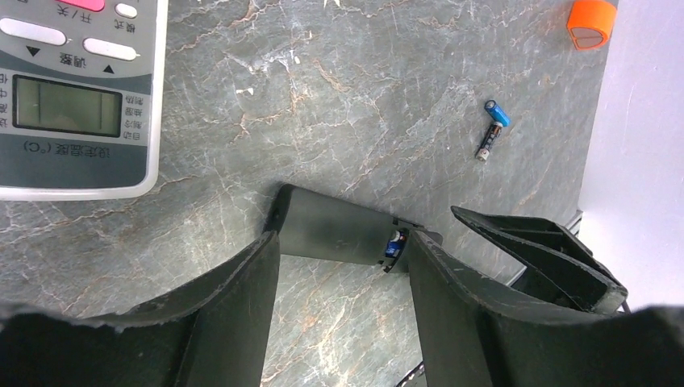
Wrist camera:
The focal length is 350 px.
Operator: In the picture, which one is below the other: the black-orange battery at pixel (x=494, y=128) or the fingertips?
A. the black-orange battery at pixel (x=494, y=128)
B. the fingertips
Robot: B
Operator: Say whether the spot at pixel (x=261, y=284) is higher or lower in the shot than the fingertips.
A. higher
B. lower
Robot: B
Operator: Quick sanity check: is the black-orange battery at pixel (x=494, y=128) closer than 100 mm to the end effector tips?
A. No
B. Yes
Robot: A
